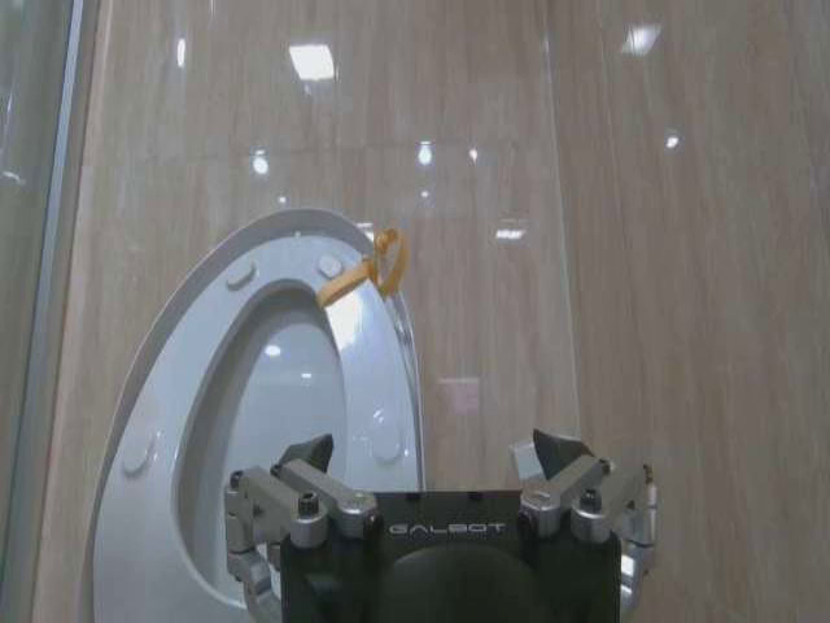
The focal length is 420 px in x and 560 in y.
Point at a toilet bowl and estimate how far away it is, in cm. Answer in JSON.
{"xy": [254, 370], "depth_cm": 58.3}
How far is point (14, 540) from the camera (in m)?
0.775
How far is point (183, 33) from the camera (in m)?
0.993
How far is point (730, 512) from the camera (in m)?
0.418
